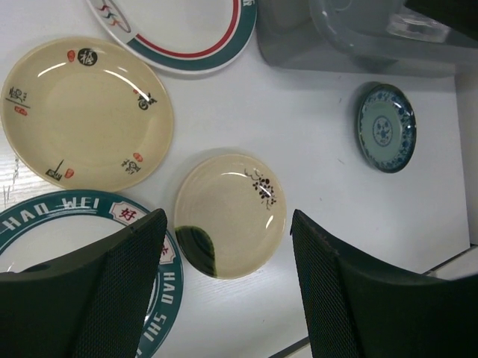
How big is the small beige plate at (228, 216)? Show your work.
Actual size: about 15.3 cm
Edge pixels: (230, 154), (230, 279)
Apparent size = 279 - 154 = 125 px
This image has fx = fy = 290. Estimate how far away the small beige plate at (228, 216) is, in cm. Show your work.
Distance from the camera = focal length * actual size / apparent size = 290 * 15.3 / 125 = 35.5 cm
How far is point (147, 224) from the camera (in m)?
0.12
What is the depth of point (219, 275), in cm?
34.8
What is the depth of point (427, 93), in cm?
57.4
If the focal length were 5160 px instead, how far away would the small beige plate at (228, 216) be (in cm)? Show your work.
Distance from the camera = focal length * actual size / apparent size = 5160 * 15.3 / 125 = 631.6 cm
